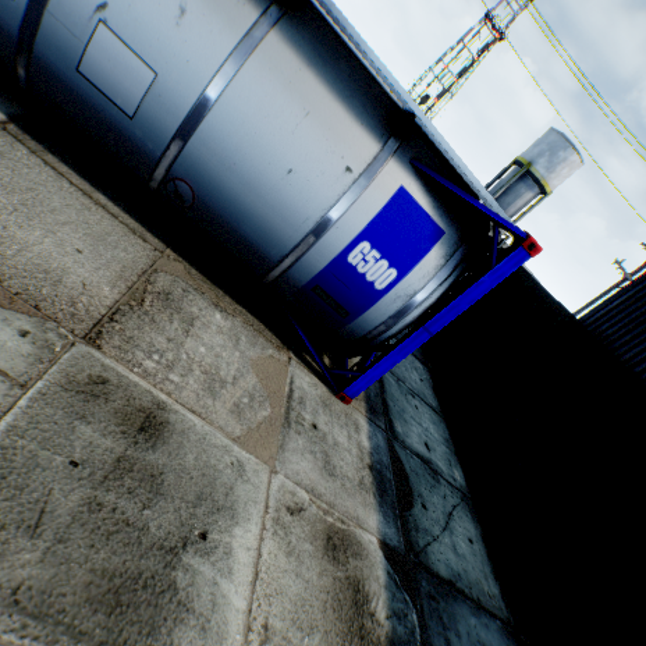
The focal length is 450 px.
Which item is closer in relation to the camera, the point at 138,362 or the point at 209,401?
the point at 138,362

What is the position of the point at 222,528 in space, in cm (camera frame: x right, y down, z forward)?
(-75, 152, 315)

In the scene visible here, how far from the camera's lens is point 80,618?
84.0 inches

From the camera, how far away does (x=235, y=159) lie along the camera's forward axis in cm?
467

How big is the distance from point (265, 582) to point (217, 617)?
50 cm

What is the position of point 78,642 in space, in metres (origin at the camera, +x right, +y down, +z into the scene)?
(-1.22, 1.59, 2.06)

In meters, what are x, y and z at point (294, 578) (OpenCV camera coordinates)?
(-0.22, 2.00, 3.31)

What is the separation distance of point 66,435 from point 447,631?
159 inches

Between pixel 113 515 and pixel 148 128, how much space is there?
3.71 metres

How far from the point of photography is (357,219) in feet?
16.2

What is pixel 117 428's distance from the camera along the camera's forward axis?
3108 mm

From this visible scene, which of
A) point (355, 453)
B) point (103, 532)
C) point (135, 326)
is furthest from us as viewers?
point (355, 453)

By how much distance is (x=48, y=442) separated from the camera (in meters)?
2.67

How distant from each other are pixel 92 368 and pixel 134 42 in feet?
9.87

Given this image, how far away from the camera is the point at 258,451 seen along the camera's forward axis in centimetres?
404

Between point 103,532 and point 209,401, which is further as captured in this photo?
point 209,401

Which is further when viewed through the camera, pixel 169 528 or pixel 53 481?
pixel 169 528

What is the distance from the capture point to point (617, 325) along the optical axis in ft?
43.4

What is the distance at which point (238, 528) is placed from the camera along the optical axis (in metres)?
3.26

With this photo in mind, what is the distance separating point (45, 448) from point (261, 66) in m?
3.79

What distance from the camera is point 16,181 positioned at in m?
4.19

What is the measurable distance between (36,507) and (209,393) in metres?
1.86

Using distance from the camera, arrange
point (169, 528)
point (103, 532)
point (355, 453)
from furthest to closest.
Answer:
1. point (355, 453)
2. point (169, 528)
3. point (103, 532)
